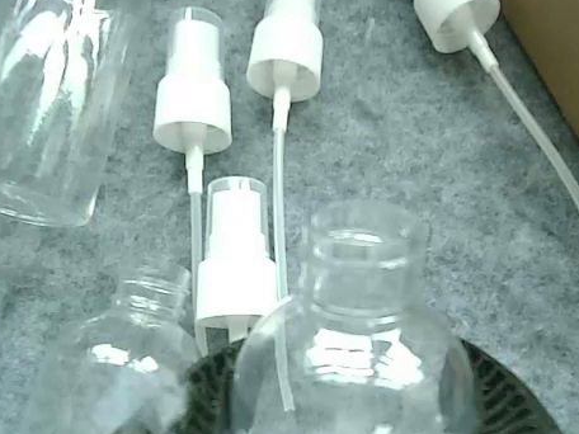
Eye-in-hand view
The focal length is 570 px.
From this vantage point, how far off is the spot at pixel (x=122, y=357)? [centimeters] Maybe 17.0 cm.
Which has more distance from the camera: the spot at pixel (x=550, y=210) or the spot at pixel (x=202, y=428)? The spot at pixel (x=550, y=210), by depth.
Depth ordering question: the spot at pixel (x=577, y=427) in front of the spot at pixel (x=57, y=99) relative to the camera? yep
